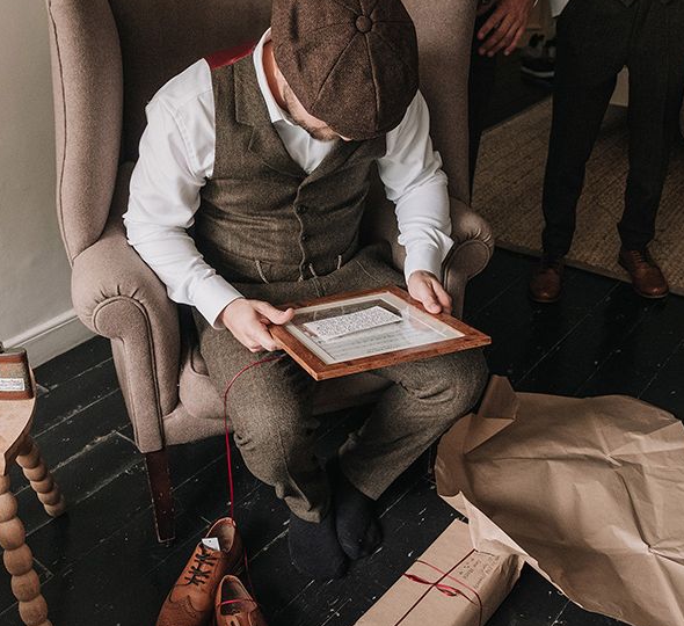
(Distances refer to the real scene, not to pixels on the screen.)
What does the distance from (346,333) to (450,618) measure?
468 millimetres

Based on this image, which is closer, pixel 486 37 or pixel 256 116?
pixel 256 116

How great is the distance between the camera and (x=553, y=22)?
4533mm

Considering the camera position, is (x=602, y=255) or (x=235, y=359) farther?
(x=602, y=255)

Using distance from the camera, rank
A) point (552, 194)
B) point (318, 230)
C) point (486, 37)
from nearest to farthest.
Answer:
point (318, 230), point (486, 37), point (552, 194)

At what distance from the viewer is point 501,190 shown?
296cm

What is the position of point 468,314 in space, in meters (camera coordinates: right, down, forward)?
(0.35, 0.00, 2.29)

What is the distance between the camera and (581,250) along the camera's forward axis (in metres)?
2.60

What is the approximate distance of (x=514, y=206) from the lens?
2852 millimetres

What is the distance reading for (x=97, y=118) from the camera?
1423 mm

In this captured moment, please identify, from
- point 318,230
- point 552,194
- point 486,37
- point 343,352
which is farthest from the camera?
point 552,194

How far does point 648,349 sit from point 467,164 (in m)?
0.78

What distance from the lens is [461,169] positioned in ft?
5.58

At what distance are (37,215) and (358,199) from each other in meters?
0.83

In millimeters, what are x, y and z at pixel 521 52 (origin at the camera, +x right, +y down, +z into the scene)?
(974, -1415, 4511)

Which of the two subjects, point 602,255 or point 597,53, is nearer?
point 597,53

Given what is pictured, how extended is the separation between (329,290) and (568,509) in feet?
2.03

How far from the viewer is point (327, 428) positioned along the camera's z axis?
1851 millimetres

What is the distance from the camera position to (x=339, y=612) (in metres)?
1.42

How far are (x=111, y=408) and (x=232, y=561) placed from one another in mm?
586

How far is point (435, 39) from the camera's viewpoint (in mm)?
1615

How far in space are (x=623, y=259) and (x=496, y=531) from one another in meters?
1.28

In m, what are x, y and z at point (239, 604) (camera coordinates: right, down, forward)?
(-0.16, 0.46, 1.35)
